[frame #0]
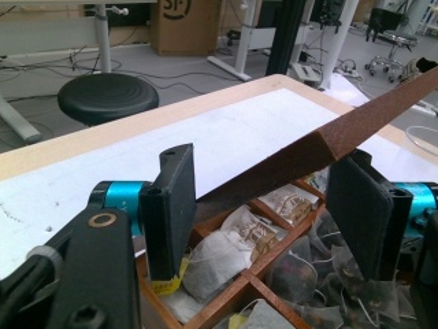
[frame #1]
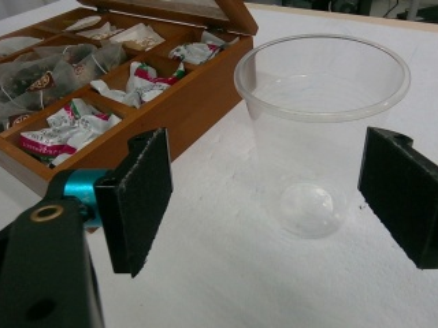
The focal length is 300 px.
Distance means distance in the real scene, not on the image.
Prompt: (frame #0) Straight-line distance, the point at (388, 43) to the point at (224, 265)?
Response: 4.3 m

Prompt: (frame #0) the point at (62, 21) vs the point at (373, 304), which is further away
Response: The point at (62, 21)

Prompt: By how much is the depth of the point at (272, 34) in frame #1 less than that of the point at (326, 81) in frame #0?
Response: 1.9 m

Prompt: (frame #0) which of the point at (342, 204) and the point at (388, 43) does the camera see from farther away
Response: The point at (388, 43)

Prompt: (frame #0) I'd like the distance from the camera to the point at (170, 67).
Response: 2.3 m

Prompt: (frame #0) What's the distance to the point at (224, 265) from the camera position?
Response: 0.2 m

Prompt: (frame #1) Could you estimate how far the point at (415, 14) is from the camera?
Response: 1.4 m

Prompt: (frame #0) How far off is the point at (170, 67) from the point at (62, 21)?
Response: 0.8 m

